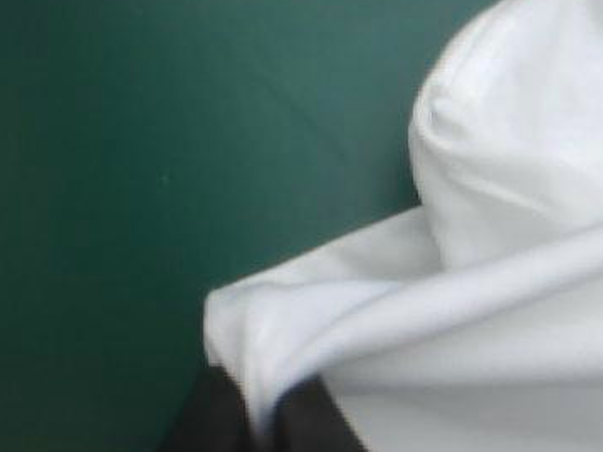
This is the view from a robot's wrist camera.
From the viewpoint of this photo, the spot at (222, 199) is 21 cm away.
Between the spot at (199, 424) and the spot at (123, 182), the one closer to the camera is the spot at (199, 424).
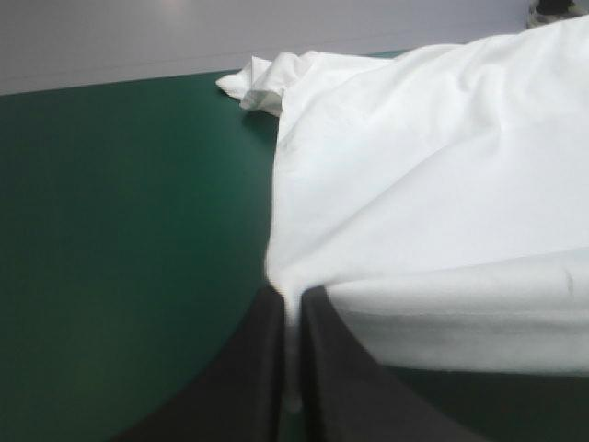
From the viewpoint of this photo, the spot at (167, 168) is 43 cm away.
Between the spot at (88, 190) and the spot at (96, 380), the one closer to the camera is the spot at (96, 380).
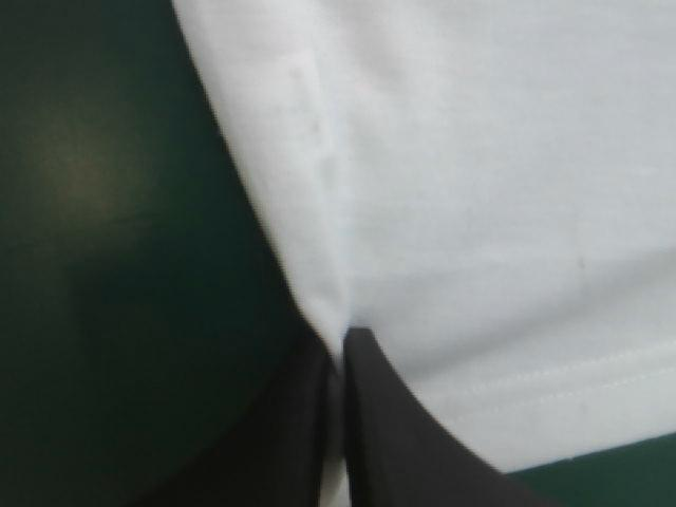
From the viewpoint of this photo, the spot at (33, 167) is 10 cm away.
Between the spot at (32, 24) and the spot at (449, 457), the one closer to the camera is the spot at (449, 457).
